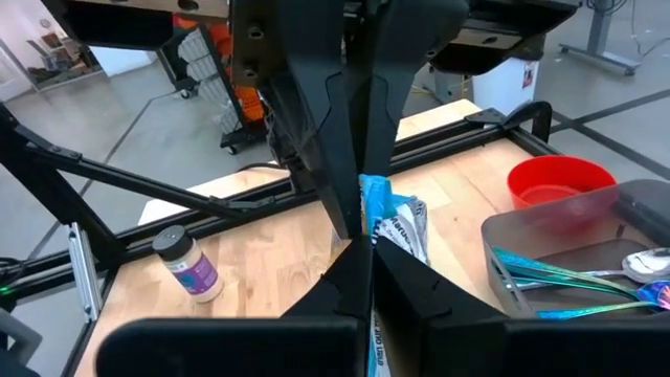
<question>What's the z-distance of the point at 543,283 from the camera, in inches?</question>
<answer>Maybe 14.3 inches.</answer>
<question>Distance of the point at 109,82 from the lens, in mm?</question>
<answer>Its depth is about 5208 millimeters.</answer>
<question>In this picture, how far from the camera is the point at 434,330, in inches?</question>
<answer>Its depth is about 2.1 inches.</answer>
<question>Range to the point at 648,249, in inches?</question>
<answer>14.6 inches from the camera.</answer>
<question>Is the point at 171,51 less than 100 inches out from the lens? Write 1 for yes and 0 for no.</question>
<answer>0</answer>
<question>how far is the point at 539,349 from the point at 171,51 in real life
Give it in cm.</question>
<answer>Roughly 426.7 centimeters in a straight line.</answer>
